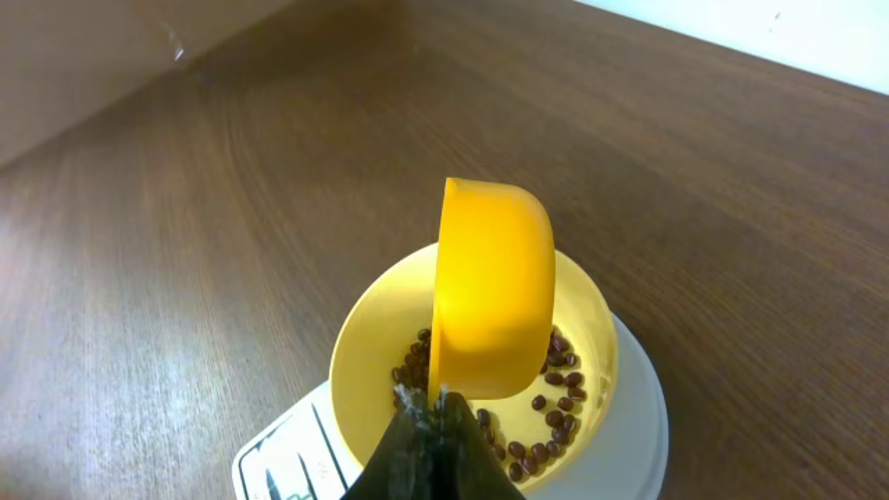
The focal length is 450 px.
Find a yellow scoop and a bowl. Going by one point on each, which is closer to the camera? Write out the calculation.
Yellow scoop: at (495, 272), depth ≈ 11.3 cm
Bowl: at (391, 314), depth ≈ 22.8 cm
Depths: 11.3 < 22.8
Closer to the camera: yellow scoop
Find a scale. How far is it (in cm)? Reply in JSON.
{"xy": [295, 464], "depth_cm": 24.4}
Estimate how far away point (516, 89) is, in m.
0.434
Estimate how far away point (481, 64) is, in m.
0.478
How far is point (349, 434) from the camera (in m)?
0.181
